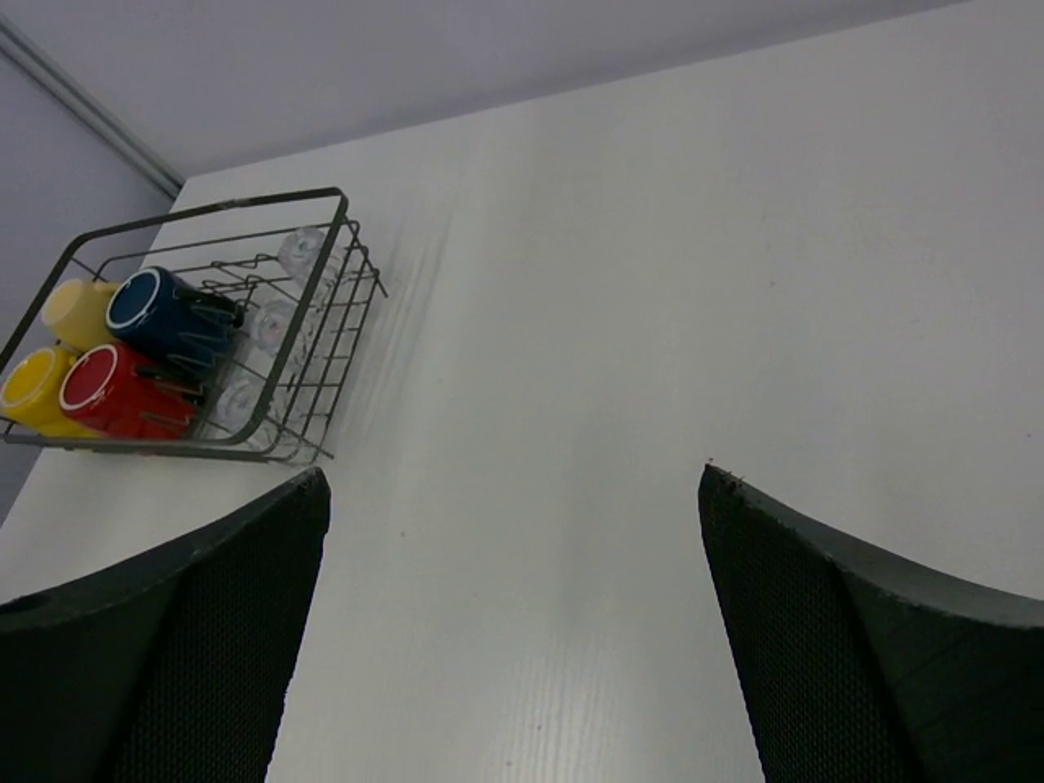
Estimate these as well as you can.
check: width of the red mug at <118, 392> < 7 inches?
A. Yes
B. No
Answer: A.
What's the straight distance from the bright yellow mug at <30, 390> over to the red mug at <118, 392>?
A. 8.6 inches
B. 2.6 inches
C. 4.7 inches
Answer: C.
